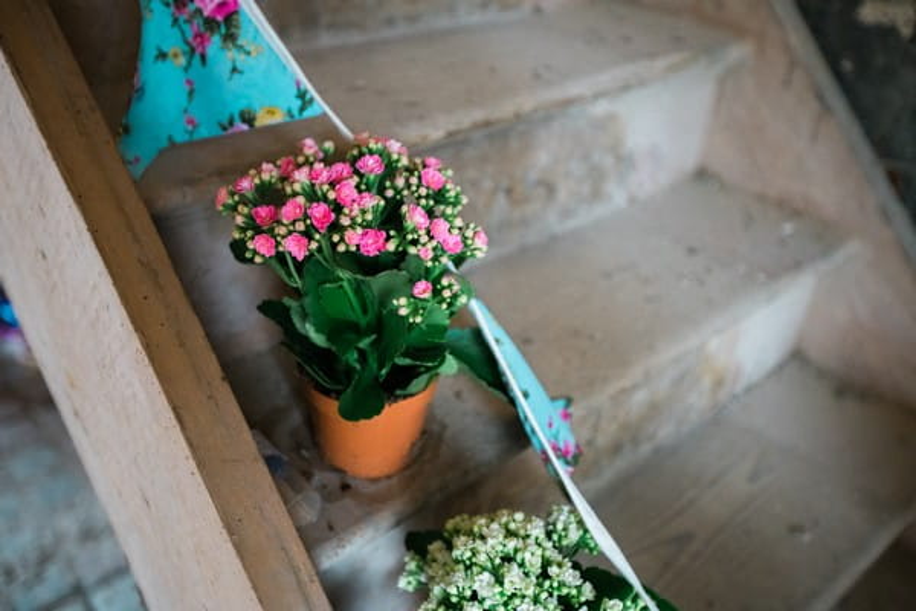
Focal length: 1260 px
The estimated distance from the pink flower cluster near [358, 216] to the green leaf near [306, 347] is 0.14 m.
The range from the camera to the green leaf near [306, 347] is 1.05 m.
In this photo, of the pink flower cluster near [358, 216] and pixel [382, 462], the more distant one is pixel [382, 462].
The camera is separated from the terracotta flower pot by 1.09 m.
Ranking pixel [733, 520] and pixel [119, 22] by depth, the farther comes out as pixel [733, 520].
